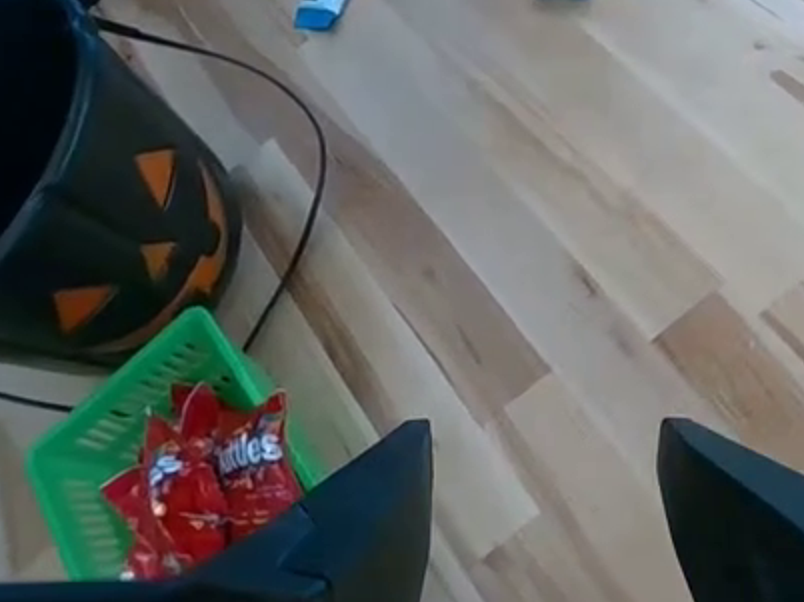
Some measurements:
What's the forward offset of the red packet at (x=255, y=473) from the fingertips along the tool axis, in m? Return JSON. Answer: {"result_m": 0.129}
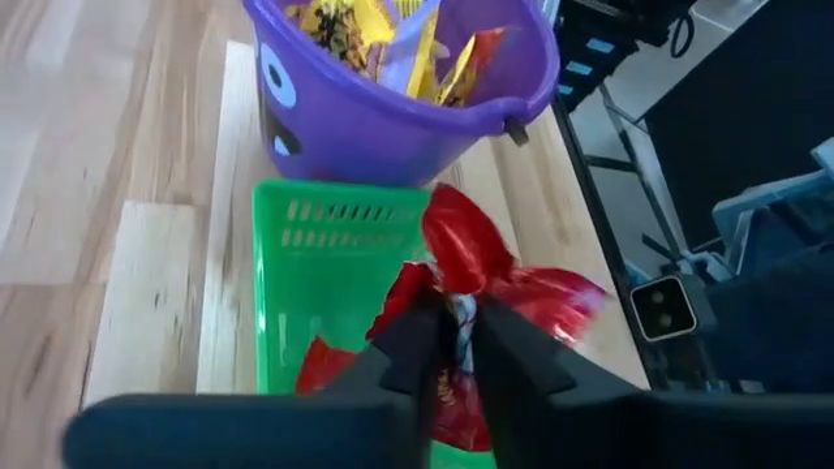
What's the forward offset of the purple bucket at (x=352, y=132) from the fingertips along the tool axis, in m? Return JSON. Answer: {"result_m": 0.102}
